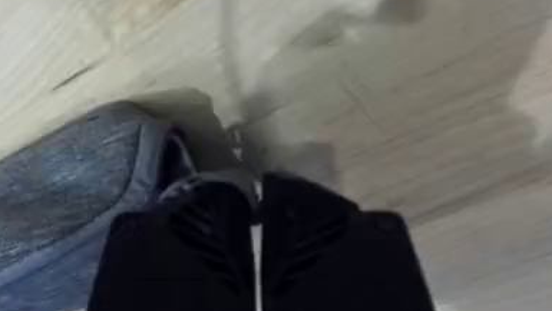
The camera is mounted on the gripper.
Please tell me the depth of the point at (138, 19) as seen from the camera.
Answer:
23.6 centimetres
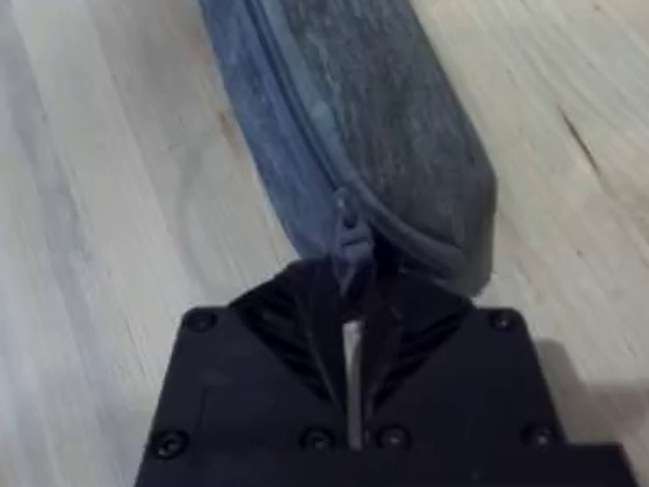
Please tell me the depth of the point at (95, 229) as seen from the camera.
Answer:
31.1 centimetres
